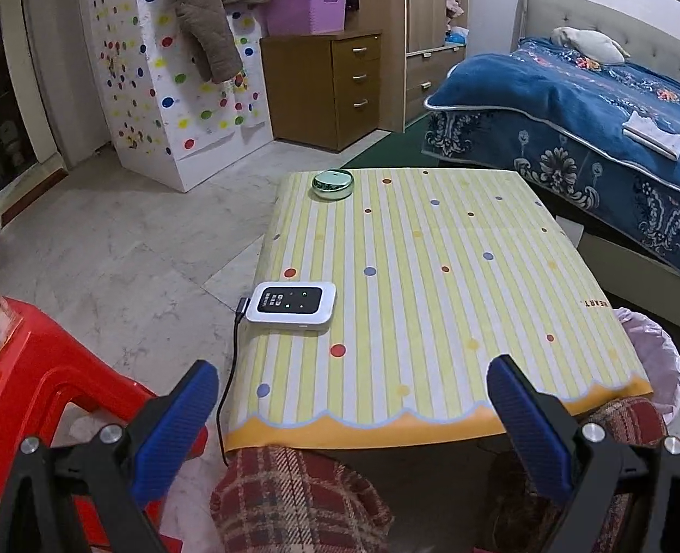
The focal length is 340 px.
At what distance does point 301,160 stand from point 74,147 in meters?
2.174

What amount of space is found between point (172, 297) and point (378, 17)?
5.185 feet

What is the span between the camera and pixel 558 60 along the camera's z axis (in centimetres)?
131.4

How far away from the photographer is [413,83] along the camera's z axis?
1.615 meters

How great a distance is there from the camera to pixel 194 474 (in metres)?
0.624

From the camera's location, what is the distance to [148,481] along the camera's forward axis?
0.202 ft

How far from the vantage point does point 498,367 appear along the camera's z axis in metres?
0.099

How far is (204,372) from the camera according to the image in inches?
4.07

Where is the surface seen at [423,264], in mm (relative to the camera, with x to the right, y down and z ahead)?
(106, -15, 417)

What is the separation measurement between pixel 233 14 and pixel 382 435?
1.706 meters

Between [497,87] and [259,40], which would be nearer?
[497,87]

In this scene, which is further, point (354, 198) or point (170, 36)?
point (170, 36)

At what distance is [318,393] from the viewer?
302 mm

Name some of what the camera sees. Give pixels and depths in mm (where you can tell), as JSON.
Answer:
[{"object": "green tin", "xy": [332, 183], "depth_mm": 524}, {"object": "bin", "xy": [653, 356]}, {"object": "table", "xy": [435, 285], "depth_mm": 391}]

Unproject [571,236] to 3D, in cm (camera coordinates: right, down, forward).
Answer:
(57.5, -9.9, 68.8)

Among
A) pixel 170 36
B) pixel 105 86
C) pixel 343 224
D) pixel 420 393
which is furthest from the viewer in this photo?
pixel 105 86

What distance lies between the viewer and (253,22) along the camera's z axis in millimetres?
1256

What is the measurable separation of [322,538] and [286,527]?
3.0cm
